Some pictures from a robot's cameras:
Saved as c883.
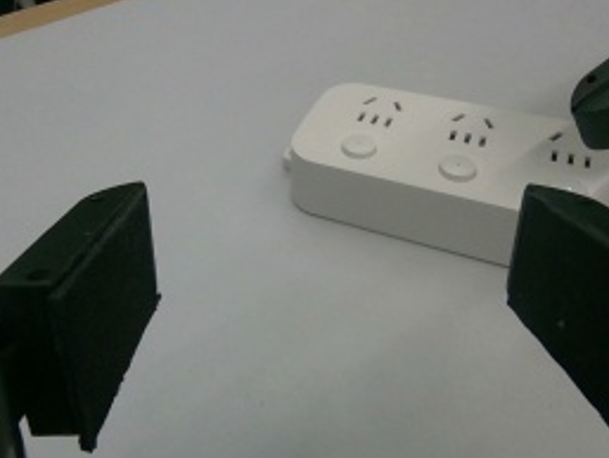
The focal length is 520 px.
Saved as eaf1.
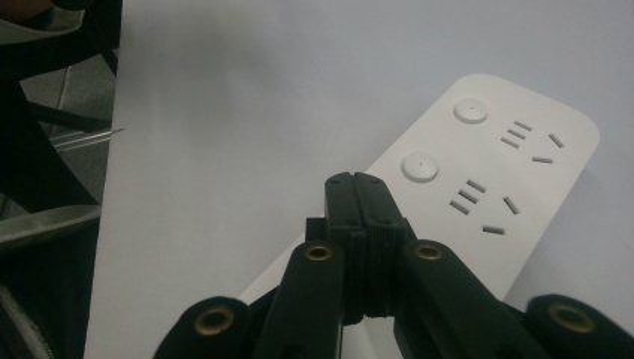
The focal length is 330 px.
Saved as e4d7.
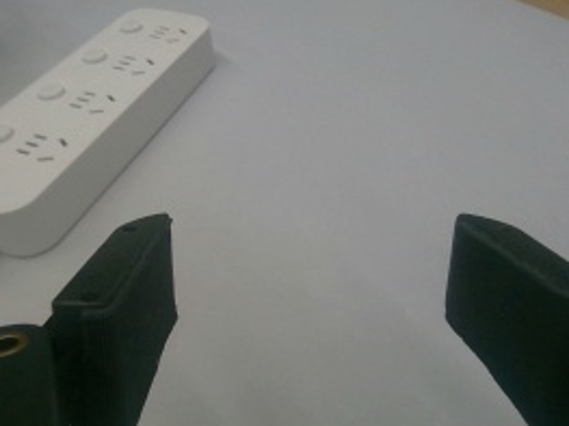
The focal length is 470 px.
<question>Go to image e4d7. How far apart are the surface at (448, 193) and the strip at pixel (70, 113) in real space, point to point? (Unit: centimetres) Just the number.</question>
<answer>21.2</answer>
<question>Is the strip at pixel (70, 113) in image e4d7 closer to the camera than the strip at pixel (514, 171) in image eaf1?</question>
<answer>Nope.</answer>
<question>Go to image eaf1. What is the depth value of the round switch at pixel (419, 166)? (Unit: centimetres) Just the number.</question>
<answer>13.8</answer>
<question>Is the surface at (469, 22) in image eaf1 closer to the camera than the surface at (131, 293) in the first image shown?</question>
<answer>Nope.</answer>
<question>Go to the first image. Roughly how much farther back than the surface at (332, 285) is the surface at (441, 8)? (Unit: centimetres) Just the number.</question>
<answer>19.5</answer>
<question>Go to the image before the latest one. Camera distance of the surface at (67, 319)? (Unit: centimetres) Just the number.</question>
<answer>20.3</answer>
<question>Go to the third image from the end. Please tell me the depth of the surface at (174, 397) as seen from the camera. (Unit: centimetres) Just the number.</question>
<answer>18.4</answer>
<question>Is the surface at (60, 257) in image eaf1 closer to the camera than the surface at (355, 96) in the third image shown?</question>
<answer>Yep.</answer>
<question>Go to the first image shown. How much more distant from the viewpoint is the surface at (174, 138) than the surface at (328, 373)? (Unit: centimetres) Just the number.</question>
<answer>11.1</answer>
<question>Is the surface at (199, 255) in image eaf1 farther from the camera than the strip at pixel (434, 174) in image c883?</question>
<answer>Nope.</answer>
